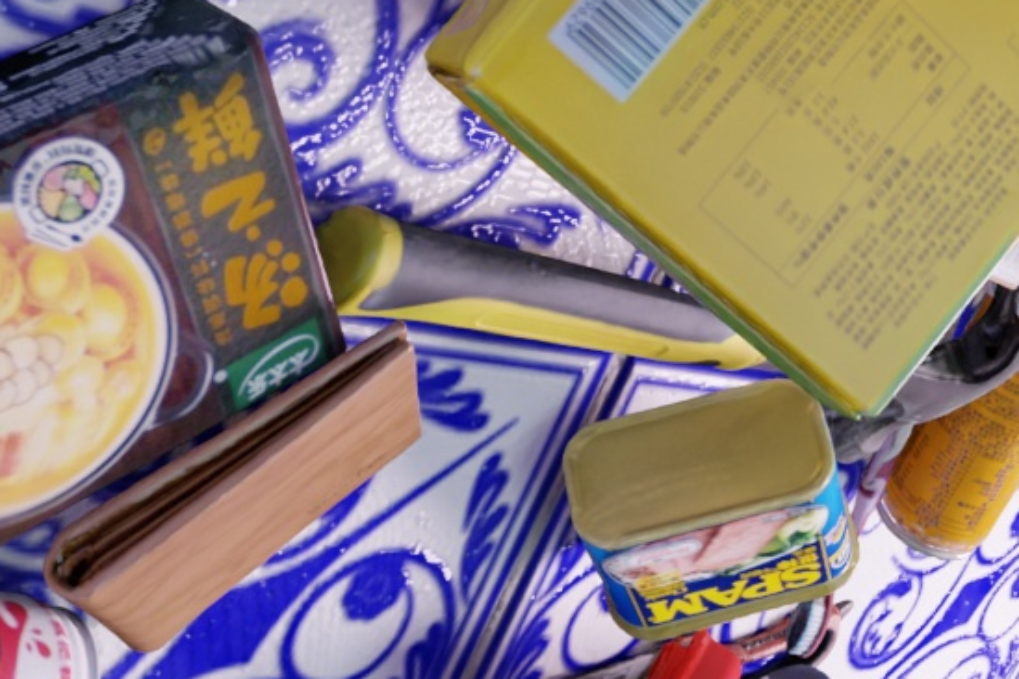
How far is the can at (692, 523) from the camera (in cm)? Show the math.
Endpoints: (580, 540), (840, 471)
Real size ≈ 10.1 cm
Apparent size = √((840 − 580)² + (540 − 471)²) = 269 px
Focal length ≈ 1700 px
Depth = focal length × real size ÷ apparent size = 1700 × 10.1 ÷ 269 = 63.8 cm
